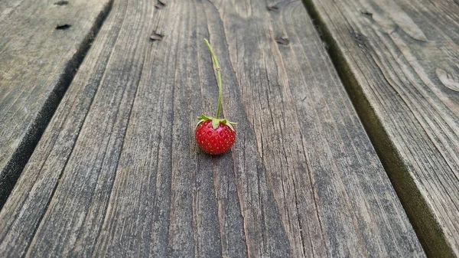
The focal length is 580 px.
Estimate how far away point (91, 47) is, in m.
0.310
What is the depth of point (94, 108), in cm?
26.4
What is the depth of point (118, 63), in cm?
29.7
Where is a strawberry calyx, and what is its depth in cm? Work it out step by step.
Pixel: (216, 122)
Edge pixels: (197, 119), (236, 123)
Span in the image = √((236 - 197)² + (123 - 119)²) = 39 px
Real span ≈ 1.7 cm
Distance = focal length · real span / span in the image = 580 · 1.7 / 39 = 25.3 cm
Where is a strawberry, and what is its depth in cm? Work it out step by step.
Pixel: (216, 125)
Edge pixels: (205, 38), (214, 153)
Span in the image = √((214 - 205)² + (153 - 38)²) = 115 px
Real span ≈ 4.8 cm
Distance = focal length · real span / span in the image = 580 · 4.8 / 115 = 24.2 cm
